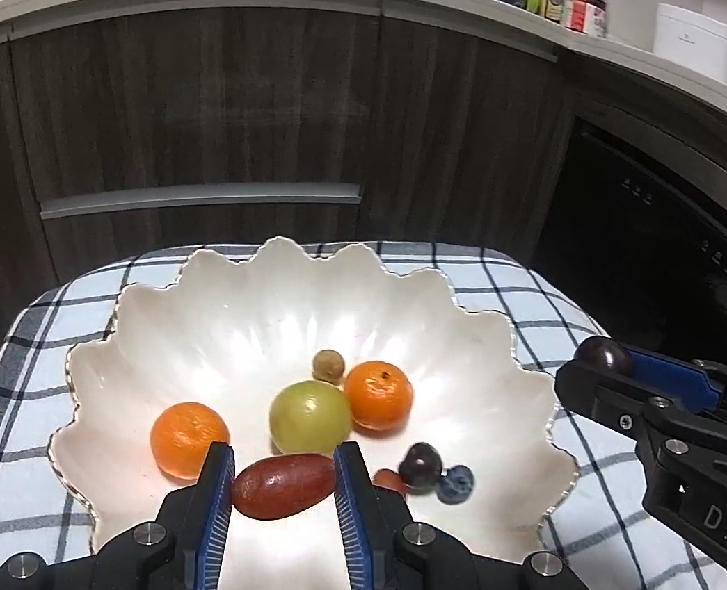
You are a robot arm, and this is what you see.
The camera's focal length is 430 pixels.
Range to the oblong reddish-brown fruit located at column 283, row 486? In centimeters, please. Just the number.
10.2
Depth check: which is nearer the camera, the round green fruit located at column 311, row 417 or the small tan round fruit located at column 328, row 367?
round green fruit
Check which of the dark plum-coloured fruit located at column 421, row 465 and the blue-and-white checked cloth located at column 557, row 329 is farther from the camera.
blue-and-white checked cloth
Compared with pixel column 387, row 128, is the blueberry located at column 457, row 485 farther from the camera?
no
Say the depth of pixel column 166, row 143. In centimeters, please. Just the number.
60.6
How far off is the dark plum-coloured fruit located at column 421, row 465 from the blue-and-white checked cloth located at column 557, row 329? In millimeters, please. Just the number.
242
